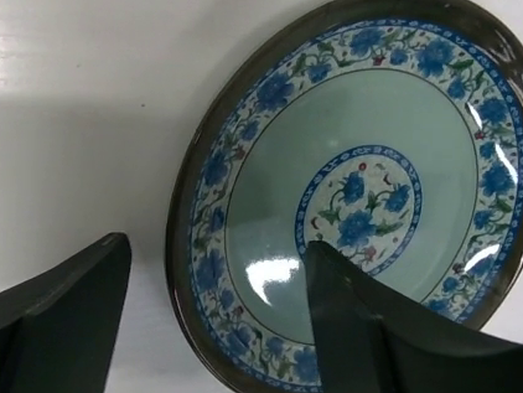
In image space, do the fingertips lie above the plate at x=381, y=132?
no
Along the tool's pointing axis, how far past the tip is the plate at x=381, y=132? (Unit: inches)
~1.7 in
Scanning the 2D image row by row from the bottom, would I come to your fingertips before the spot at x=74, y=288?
no
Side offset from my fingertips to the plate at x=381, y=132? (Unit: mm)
right: 57 mm
